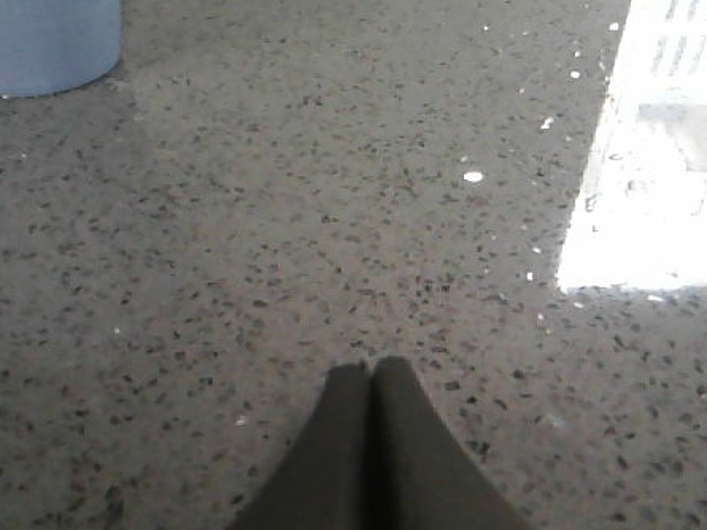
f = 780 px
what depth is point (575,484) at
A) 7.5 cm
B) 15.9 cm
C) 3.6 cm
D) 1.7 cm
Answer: B
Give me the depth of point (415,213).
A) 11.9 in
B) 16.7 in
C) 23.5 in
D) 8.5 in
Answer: D
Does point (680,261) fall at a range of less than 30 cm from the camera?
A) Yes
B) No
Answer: A
